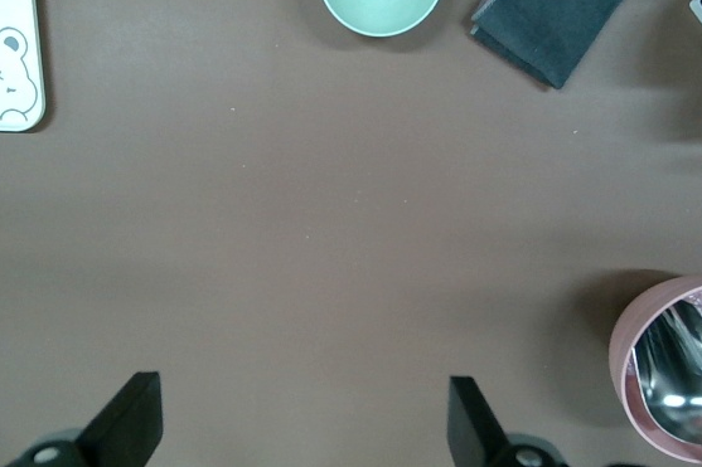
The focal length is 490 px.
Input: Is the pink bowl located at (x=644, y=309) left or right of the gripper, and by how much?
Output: 0.317 metres right
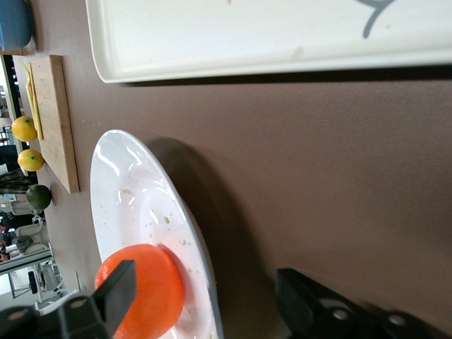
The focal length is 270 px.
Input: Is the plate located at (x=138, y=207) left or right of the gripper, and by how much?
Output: 0.068 metres left
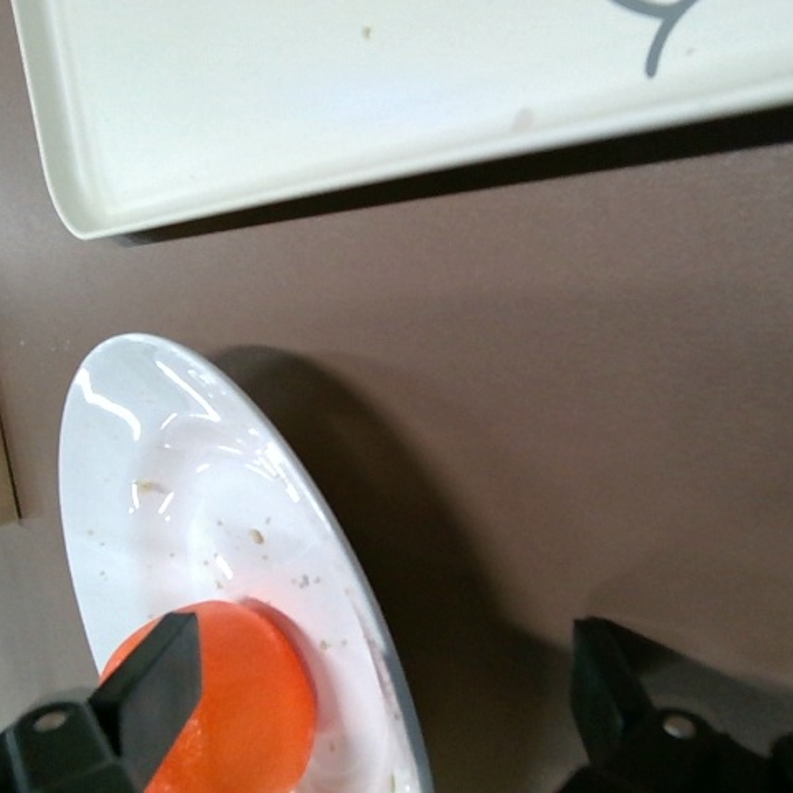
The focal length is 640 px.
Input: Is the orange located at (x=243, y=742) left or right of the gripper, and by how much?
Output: 0.042 metres left
